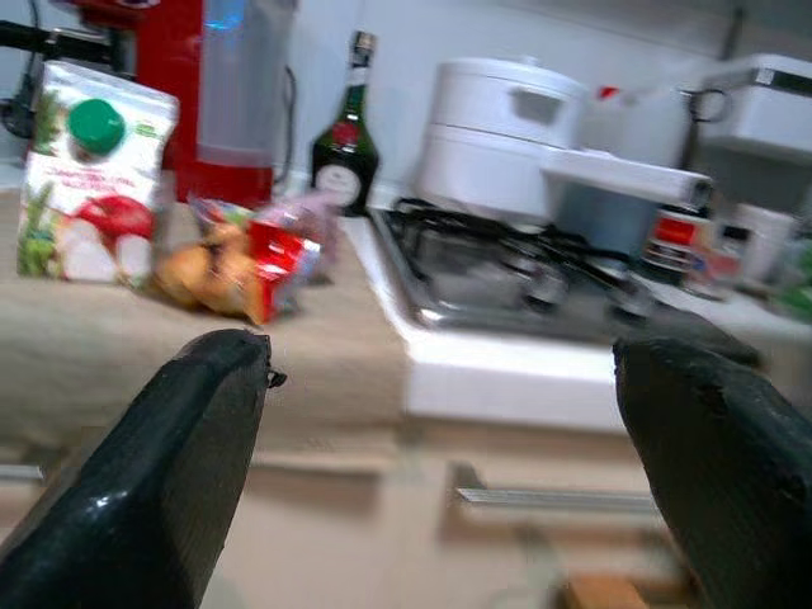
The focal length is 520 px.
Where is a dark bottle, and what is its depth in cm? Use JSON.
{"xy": [345, 152], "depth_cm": 68.1}
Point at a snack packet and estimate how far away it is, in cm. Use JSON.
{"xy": [103, 132], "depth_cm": 28.8}
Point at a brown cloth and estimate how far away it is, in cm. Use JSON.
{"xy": [80, 345], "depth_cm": 25.8}
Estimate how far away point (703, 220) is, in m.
0.650
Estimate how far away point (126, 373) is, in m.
0.265
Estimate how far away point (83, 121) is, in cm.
28.6
